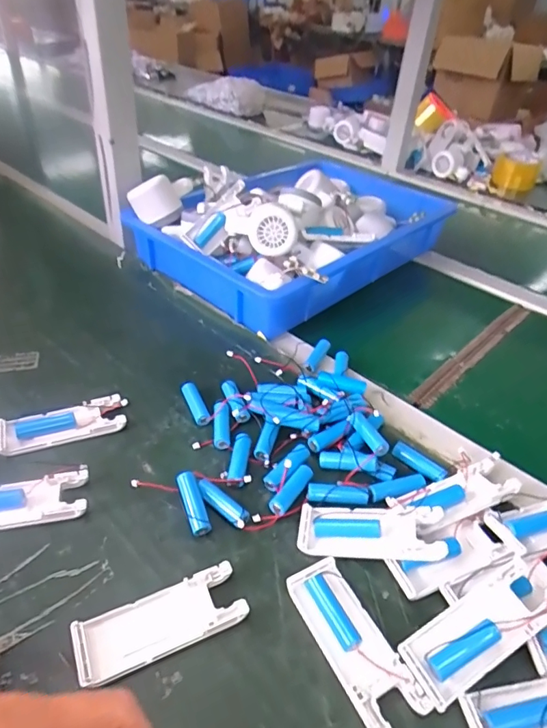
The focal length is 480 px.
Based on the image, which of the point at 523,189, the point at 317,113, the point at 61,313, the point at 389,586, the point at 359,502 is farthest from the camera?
the point at 317,113

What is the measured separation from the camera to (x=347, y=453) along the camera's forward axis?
41.7 centimetres

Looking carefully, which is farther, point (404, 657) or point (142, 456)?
point (142, 456)

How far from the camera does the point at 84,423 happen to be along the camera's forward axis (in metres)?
0.440

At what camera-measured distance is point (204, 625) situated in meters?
0.312

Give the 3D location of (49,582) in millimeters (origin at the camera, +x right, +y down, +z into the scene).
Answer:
(-155, 151, 333)

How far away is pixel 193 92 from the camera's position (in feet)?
4.625

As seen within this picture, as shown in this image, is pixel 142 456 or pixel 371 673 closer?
pixel 371 673

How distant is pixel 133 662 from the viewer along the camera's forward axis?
0.298m

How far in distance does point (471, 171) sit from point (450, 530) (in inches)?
36.96

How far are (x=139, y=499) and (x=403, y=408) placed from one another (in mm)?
265

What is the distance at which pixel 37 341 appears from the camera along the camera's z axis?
529mm

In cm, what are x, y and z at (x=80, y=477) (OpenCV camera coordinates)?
(-15.6, 9.2, 38.7)

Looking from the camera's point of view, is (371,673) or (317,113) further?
(317,113)

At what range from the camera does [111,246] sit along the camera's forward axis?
2.317 feet

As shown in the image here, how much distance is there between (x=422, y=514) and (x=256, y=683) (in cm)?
16.2

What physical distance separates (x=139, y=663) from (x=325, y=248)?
48.1 centimetres

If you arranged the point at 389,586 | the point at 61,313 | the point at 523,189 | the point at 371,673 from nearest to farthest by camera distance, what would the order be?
the point at 371,673 < the point at 389,586 < the point at 61,313 < the point at 523,189

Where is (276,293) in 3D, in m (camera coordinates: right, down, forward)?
(0.003, -0.075, 0.507)

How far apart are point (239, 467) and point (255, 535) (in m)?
0.066

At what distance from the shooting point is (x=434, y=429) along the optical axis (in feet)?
1.522

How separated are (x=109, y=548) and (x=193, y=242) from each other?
0.353 m

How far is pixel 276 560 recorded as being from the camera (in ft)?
1.163
